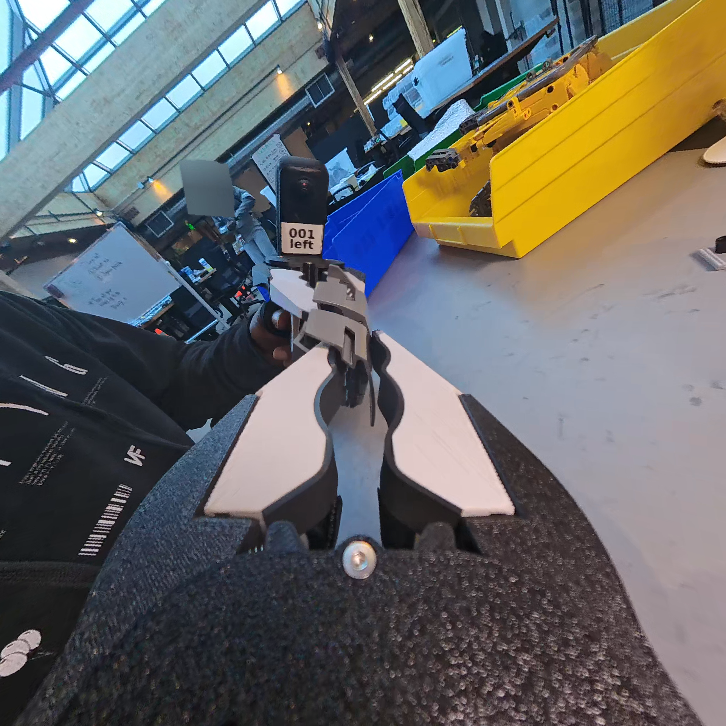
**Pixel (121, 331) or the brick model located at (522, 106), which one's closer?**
The brick model located at (522, 106)

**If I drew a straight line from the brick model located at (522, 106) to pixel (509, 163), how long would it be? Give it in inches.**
4.3 inches

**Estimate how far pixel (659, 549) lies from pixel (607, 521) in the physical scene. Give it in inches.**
0.7 inches

